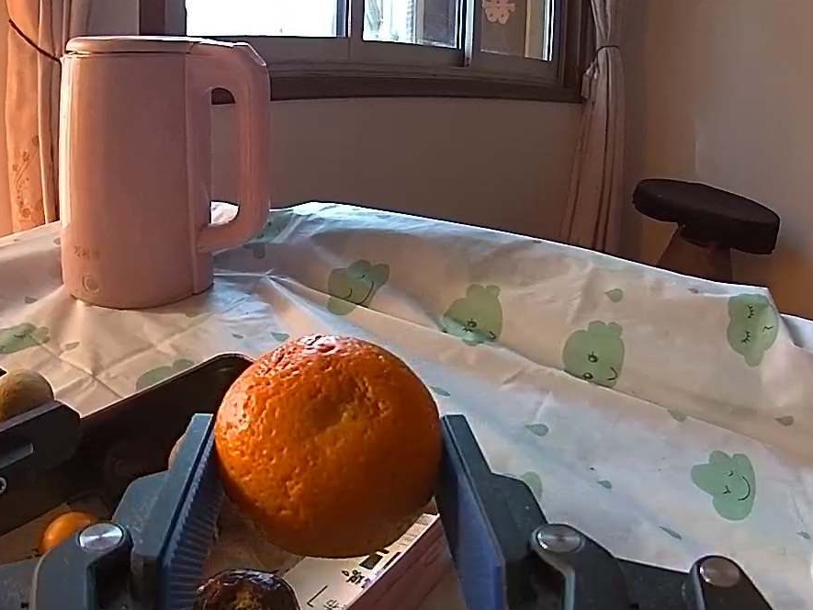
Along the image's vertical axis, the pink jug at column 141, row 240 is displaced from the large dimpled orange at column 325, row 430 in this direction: up.
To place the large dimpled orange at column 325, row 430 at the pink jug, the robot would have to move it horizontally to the left in the image.
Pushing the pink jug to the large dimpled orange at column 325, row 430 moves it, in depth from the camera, closer
